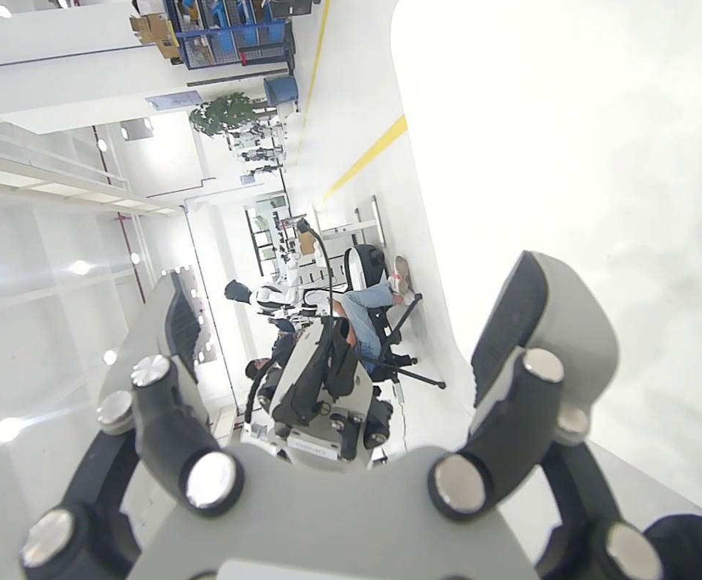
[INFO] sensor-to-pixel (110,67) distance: 3.96 m.
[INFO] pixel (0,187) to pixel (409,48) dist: 6.02 m.
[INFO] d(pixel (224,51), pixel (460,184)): 5.20 m.
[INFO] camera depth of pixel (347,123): 2.99 m.
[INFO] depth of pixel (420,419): 3.31 m.
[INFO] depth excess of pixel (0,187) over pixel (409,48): 3.55 m.
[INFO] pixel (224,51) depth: 4.07 m.
